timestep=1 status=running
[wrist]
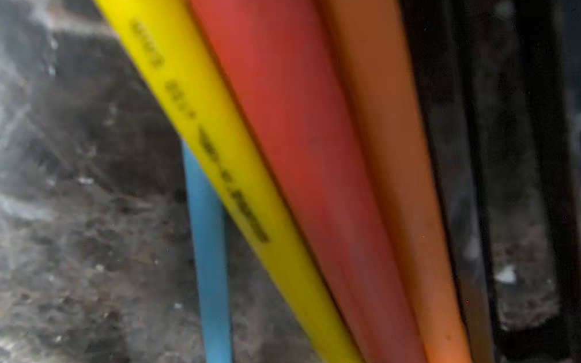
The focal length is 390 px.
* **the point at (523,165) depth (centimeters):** 9
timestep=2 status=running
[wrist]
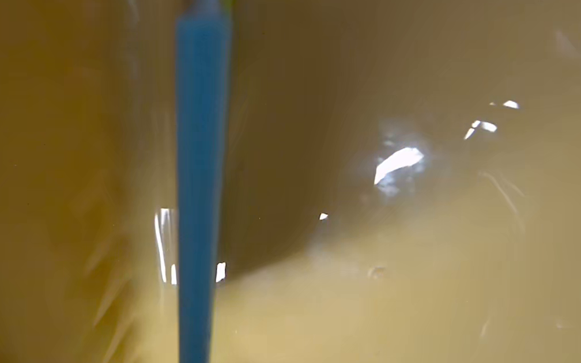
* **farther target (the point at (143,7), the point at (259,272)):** point at (259,272)
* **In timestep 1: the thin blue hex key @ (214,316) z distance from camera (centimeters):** 8
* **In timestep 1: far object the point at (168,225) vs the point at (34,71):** point at (168,225)
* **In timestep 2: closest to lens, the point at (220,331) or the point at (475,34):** point at (475,34)
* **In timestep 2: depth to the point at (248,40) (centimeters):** 9
